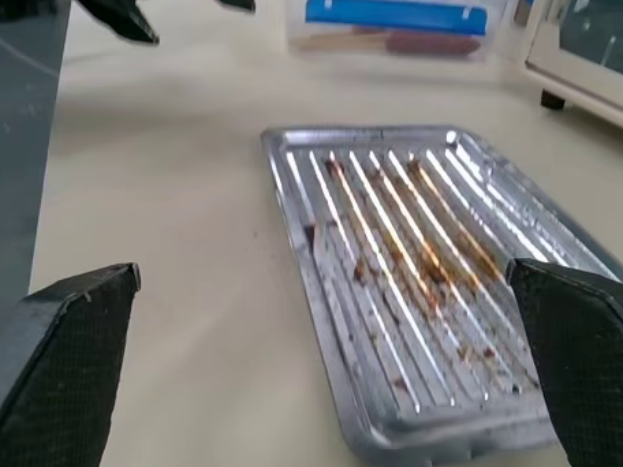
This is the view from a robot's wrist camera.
Estimate the real-world distance between the point at 523,101 and the point at 227,152. Measure in mm. A rough figure will do.

265 millimeters

Estimate the real-world distance between the point at 489,309 and the point at 279,221. Measure in mm. A rough figure will do.

103 millimeters

Estimate the real-world distance between the point at 89,381 and the point at 541,366. Measure in mm. A rough figure will do.

73 millimeters

Of the two, the point at 365,179 and the point at 489,309, which is closest to the camera?

the point at 489,309

Which of the point at 89,381 or the point at 227,152 is the shorter distance from the camera?

the point at 89,381

What's the depth of the point at 279,221 in this frame? Measure in mm. A rough figure will do.

258 millimeters

So how far away from us is the point at 541,366 in this picture? Measure in mm. A rough figure will do.

91 millimeters

What depth would a depth sensor at the camera report for the point at 523,101? Measure in mm. A rough figure will do.

444 millimeters

